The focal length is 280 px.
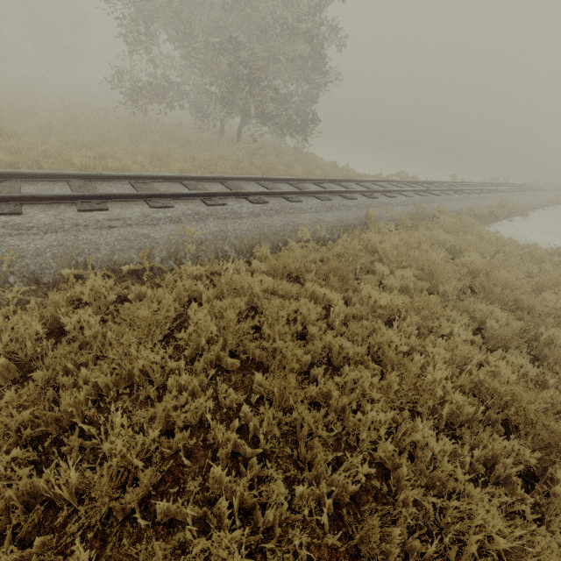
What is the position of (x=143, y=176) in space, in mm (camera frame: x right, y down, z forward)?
(-3827, -2897, 7824)

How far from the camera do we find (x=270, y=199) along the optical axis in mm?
8789

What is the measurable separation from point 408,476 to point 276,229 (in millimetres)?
5689

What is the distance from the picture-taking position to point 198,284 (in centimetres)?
506

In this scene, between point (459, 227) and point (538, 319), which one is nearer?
point (538, 319)

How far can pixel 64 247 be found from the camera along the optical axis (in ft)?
15.8

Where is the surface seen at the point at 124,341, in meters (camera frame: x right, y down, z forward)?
(-1.84, 0.72, 3.32)

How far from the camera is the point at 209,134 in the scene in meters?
19.3

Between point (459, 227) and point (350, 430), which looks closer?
point (350, 430)

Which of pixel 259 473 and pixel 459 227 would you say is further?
pixel 459 227

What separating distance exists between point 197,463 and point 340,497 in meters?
1.47

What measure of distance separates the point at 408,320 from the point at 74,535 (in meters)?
5.22

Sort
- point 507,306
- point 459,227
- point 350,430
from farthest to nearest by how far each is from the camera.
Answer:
point 459,227 > point 507,306 > point 350,430

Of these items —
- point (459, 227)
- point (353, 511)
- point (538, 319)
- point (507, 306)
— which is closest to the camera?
point (353, 511)

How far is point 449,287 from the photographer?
6.43 meters

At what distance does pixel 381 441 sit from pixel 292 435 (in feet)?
3.34

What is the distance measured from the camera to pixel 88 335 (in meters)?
3.69

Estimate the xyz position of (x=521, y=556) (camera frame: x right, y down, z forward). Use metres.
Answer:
(2.21, 2.53, 2.58)

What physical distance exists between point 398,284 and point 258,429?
4.46 metres

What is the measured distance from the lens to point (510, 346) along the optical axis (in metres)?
5.47

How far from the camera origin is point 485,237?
1067 centimetres

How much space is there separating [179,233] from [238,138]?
50.9 feet
